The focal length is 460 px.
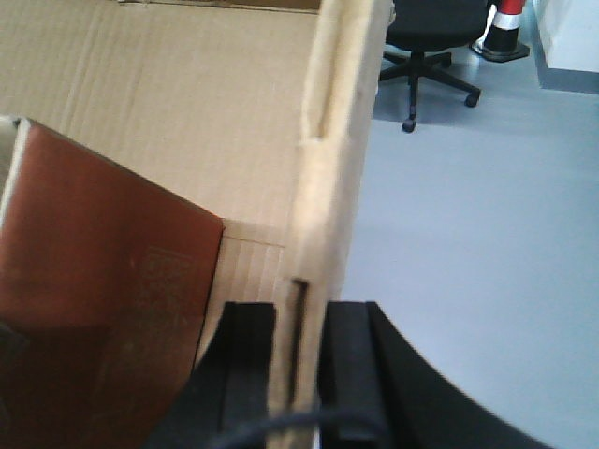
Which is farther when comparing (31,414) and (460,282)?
(460,282)

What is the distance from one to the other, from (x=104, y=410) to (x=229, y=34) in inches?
9.41

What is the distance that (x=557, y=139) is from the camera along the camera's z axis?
1371 mm

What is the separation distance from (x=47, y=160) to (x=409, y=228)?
1.15 metres

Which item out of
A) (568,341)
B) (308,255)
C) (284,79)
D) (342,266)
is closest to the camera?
(308,255)

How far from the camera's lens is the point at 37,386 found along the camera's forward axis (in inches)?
6.84

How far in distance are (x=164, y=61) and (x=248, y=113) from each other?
0.07 meters

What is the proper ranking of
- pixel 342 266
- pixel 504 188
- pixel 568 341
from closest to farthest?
pixel 342 266 < pixel 568 341 < pixel 504 188

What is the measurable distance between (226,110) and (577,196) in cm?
126.4

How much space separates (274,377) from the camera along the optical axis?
9.3cm

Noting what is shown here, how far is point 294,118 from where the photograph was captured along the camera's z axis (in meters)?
0.29

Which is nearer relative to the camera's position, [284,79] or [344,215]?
[344,215]

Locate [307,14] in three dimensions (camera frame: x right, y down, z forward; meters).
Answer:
(0.005, -0.129, 0.306)

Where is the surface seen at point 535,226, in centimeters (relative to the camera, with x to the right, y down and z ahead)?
(63.1, 4.8, 123.5)

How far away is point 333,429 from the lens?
0.246 ft

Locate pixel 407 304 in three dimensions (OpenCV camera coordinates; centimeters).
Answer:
(27.2, 24.0, 115.8)

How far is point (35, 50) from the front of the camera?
326 millimetres

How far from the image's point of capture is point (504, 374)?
3.539 feet

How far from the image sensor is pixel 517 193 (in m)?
1.28

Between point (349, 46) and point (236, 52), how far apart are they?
221 millimetres

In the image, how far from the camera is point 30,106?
12.36 inches

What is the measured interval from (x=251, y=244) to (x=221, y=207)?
0.102ft

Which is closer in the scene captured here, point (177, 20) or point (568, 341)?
point (177, 20)
